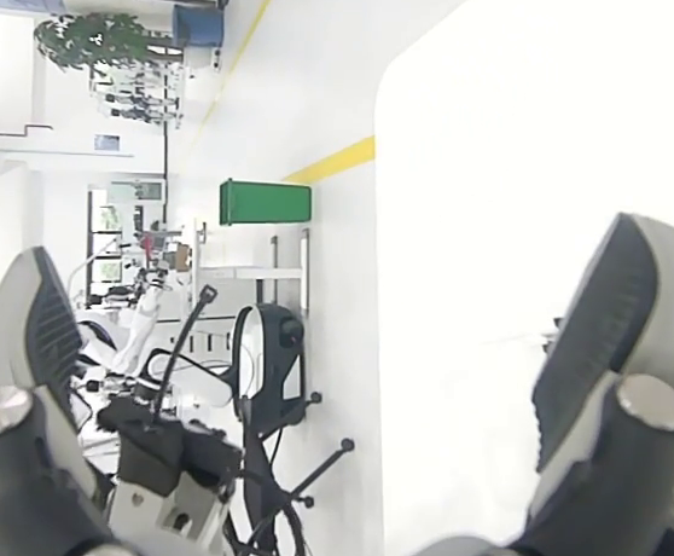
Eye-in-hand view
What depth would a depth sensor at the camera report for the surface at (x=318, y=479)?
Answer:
around 2.91 meters
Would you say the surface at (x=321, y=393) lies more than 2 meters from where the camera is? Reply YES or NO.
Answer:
YES
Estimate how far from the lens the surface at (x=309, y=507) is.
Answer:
around 3.01 meters
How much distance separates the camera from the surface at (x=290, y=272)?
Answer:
around 2.99 meters
